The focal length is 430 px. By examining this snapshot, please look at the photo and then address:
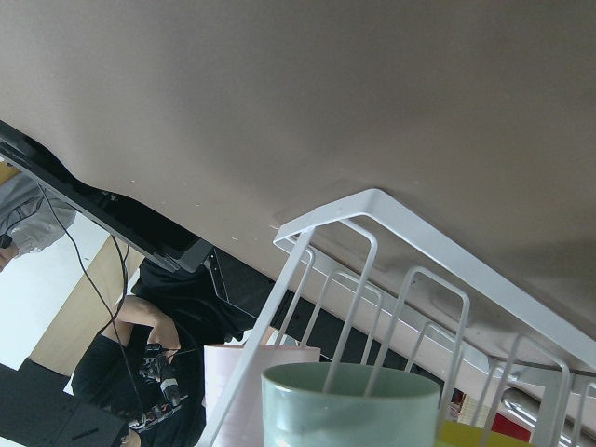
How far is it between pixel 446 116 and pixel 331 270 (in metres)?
0.198

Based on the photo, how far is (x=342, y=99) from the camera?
0.157 metres

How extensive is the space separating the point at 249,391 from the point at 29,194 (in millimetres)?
1347

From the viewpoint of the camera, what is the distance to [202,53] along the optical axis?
0.171 m

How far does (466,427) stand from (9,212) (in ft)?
4.651

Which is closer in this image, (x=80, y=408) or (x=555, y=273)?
(x=555, y=273)

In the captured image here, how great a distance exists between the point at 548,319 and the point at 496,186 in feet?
0.356

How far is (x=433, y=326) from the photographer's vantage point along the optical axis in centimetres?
31.9

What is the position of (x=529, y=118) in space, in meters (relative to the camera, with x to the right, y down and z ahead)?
(0.067, -0.031, 0.126)

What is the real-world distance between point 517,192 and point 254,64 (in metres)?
0.108

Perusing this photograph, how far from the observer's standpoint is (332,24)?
0.128 meters

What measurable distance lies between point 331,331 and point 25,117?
0.389 meters

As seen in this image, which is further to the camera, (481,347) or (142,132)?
(481,347)

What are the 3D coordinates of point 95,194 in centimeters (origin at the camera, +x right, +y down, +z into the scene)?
(-22.7, -3.6, 48.5)

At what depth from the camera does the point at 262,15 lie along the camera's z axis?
138 mm

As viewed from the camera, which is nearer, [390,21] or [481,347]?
[390,21]

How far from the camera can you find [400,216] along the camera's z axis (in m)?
0.200

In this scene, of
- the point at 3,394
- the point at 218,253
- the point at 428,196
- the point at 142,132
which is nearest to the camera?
the point at 428,196

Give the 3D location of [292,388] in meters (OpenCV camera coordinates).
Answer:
(-0.002, 0.061, 0.163)

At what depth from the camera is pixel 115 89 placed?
238mm

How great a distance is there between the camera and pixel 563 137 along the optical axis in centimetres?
12.6

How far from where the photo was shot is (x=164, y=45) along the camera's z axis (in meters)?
0.178

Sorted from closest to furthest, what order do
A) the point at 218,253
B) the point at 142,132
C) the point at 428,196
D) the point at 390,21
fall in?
the point at 390,21, the point at 428,196, the point at 142,132, the point at 218,253
